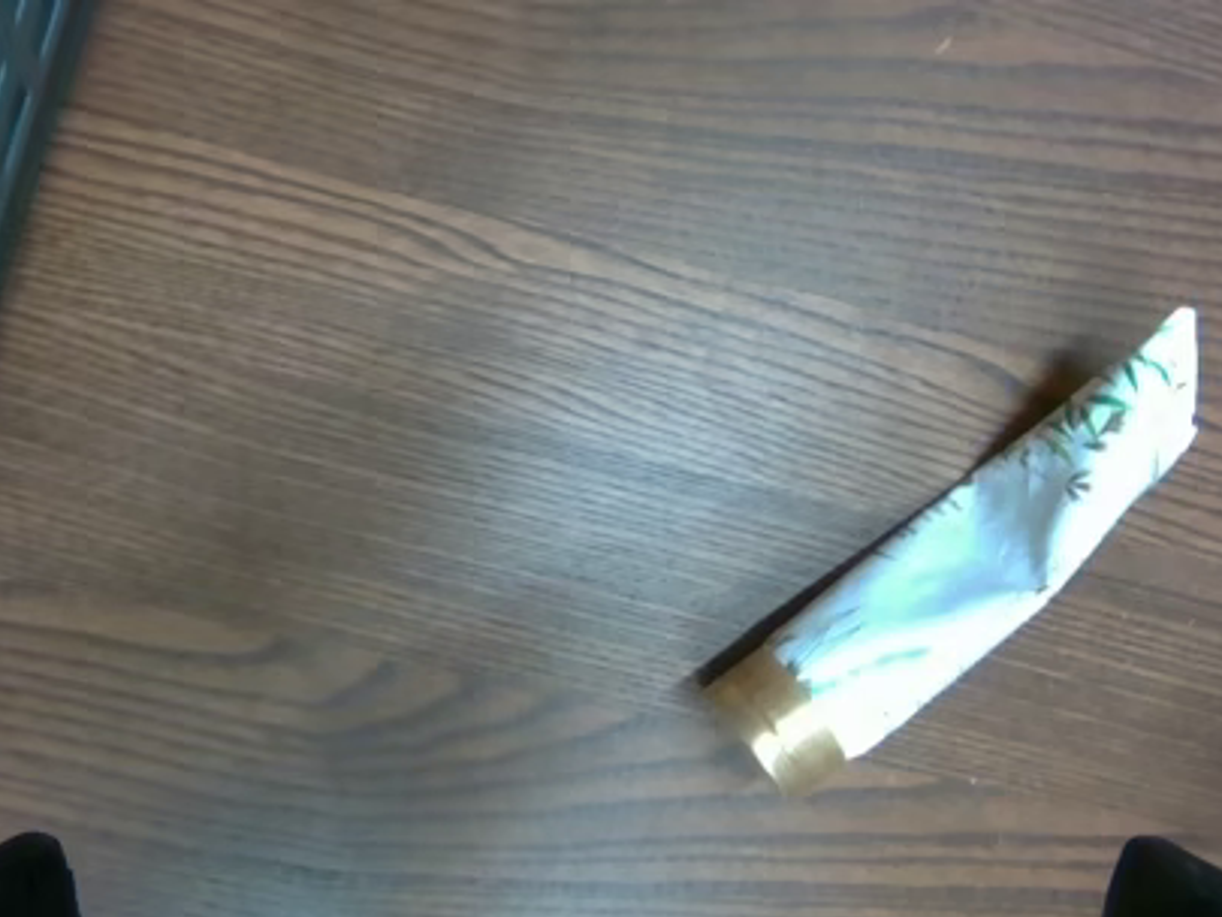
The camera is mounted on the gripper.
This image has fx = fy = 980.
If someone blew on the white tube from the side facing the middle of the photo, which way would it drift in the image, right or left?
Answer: Right.
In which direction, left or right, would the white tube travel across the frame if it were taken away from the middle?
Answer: Right.
